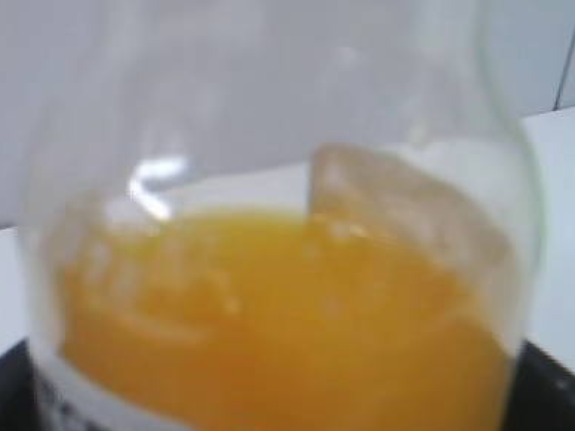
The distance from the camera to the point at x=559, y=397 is 96 millimeters.
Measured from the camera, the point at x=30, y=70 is 312 millimeters away.
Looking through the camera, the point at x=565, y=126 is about 467 millimeters away.
